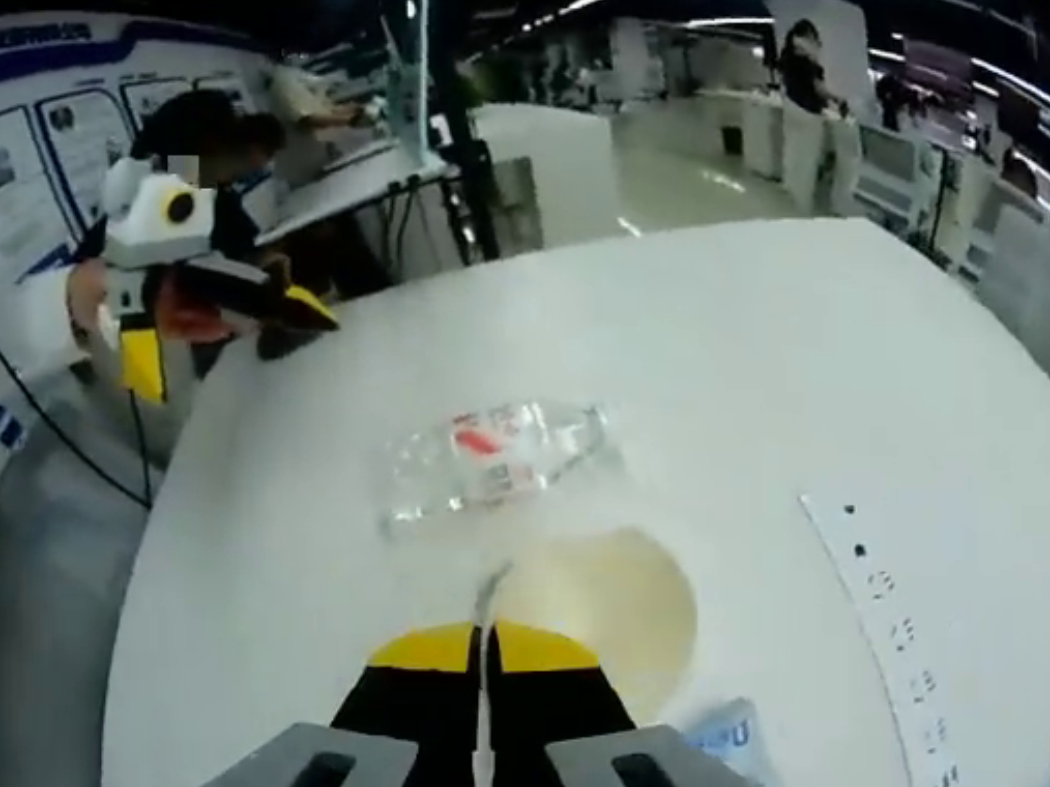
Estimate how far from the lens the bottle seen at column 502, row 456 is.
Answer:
Roughly 26.8 cm from the viewpoint.
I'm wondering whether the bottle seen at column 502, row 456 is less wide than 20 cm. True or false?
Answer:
True.
